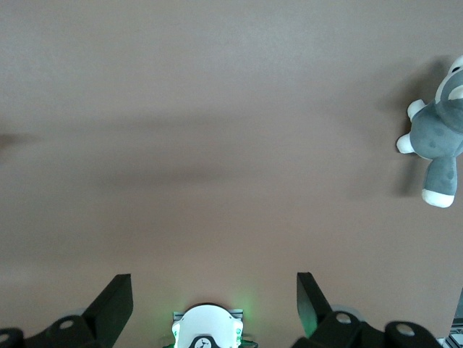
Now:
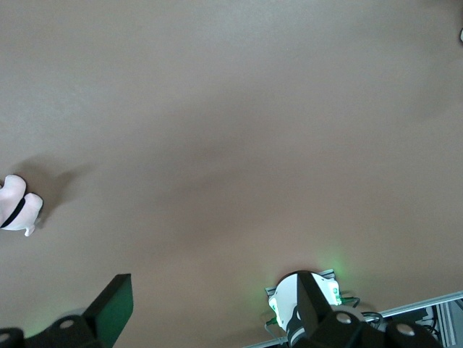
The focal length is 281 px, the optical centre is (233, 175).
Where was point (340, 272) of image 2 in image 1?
[248, 314]
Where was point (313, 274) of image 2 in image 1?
[224, 310]
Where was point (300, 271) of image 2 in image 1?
[212, 303]
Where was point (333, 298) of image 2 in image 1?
[235, 338]
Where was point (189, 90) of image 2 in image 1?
[164, 103]
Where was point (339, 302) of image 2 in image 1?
[238, 343]
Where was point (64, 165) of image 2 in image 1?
[8, 127]
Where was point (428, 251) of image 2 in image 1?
hidden
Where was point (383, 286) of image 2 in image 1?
[283, 337]
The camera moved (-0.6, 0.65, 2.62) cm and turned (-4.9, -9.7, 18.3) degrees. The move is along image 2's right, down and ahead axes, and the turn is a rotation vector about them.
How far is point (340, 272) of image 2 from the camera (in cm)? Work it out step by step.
Same point in image 1: (248, 314)
Lens distortion: small
With the camera's turn undone = (248, 314) rotated by (4.9, 9.7, -18.3) degrees = (334, 271)
Shift in x = 334 - 340 = -6 px, too small to triangulate
Estimated depth ~ 72.1 cm
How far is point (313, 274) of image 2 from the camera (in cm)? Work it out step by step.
Same point in image 1: (224, 310)
Lens distortion: small
With the camera's turn undone = (224, 310) rotated by (4.9, 9.7, -18.3) degrees = (309, 273)
Shift in x = 309 - 313 = -4 px, too small to triangulate
Estimated depth ~ 71.8 cm
